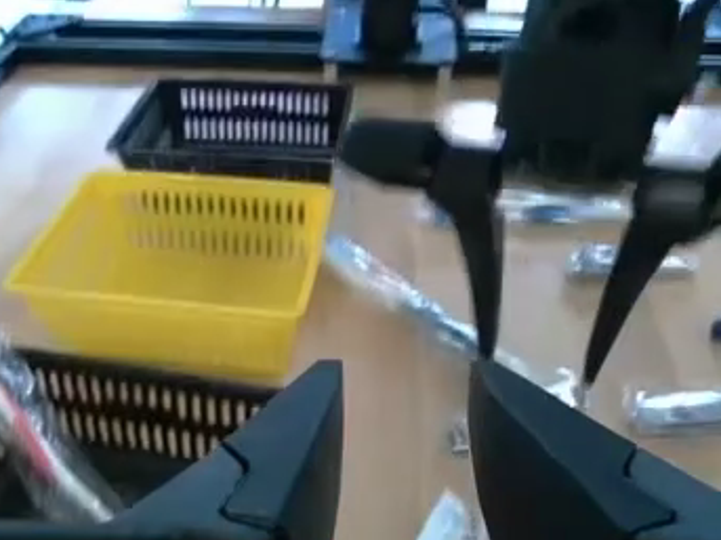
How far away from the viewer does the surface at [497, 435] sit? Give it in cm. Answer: 8.9
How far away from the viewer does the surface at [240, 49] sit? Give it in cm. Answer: 66.0
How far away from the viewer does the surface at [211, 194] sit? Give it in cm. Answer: 40.5
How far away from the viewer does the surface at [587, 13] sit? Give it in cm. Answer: 25.4
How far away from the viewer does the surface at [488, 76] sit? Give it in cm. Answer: 65.1
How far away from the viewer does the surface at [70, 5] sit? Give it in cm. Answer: 72.6
